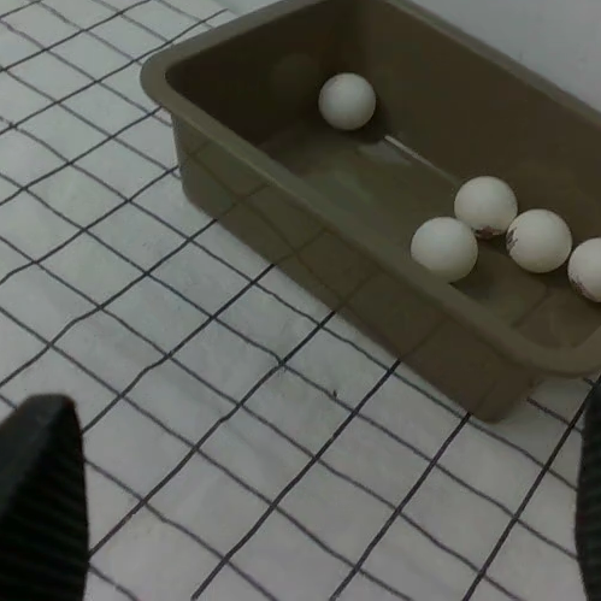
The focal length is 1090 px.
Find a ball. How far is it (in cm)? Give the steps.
Position in the image: (446, 249)
Edges: (418, 229), (474, 264)
Size in pixels = sqrt((474 - 418)**2 + (264 - 229)**2) = 66 px
Physical size ~ 4.0 cm
Depth = focal length * physical size / size in pixels = 1090 * 4.0 / 66 = 66.1 cm
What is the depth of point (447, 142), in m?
0.749
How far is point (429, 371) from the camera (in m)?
0.594
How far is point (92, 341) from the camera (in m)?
0.571
